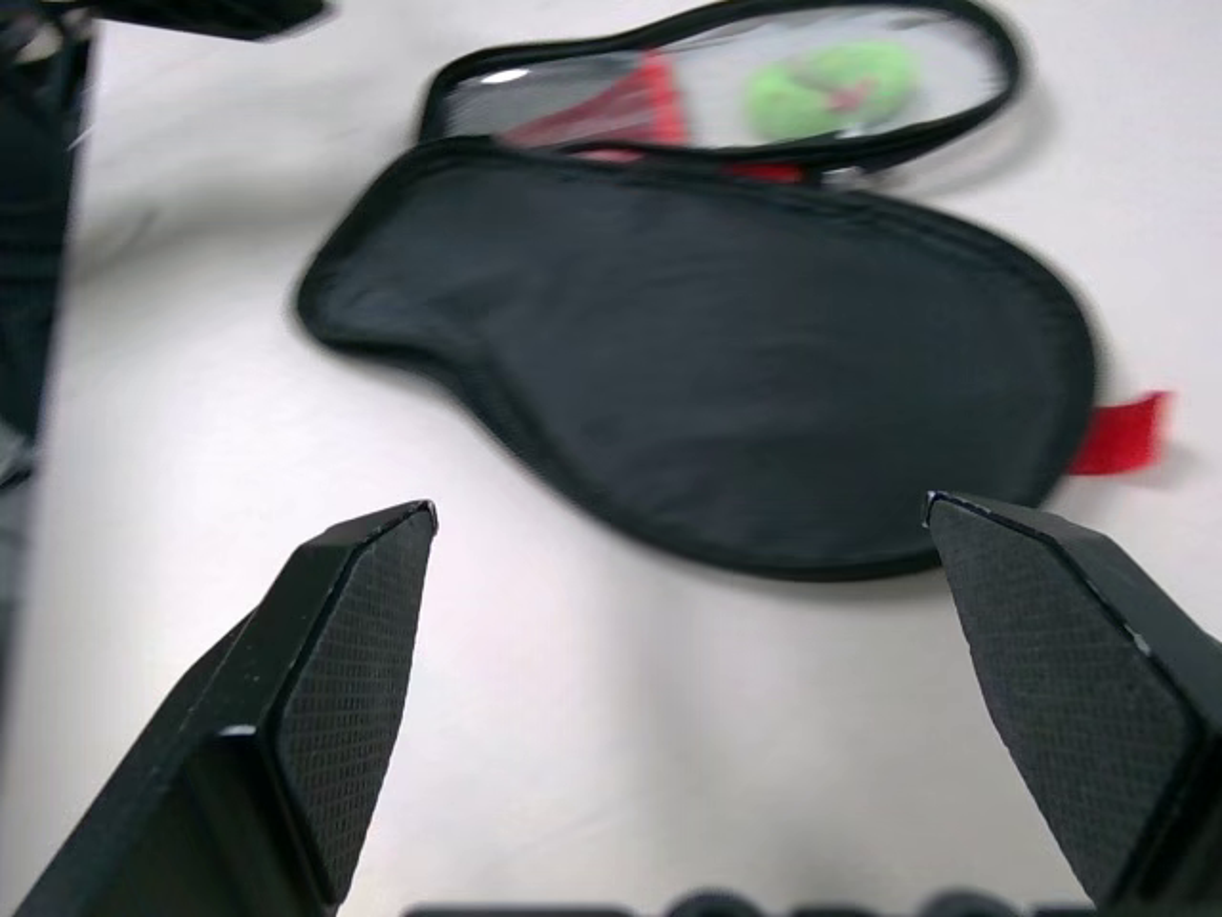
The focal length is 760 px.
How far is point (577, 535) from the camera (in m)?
0.212
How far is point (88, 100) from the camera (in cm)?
41.2
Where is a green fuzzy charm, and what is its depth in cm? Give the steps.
Location: (854, 85)
Edge pixels: (748, 107), (918, 72)
Size in the image = √((918 − 748)² + (107 − 72)²) = 174 px
Actual size ≈ 7.9 cm
Depth = focal length × actual size / size in the image = 760 × 7.9 / 174 = 34.5 cm
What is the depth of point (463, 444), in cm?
23.5
